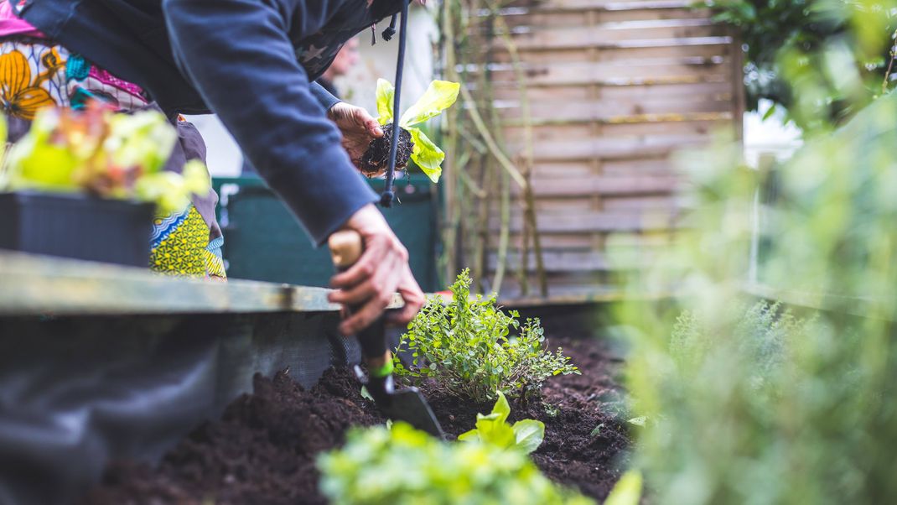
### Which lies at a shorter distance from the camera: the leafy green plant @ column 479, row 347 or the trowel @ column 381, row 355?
The trowel.

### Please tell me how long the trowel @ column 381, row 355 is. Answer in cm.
27 cm.

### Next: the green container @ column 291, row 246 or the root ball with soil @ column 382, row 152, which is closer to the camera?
The root ball with soil.

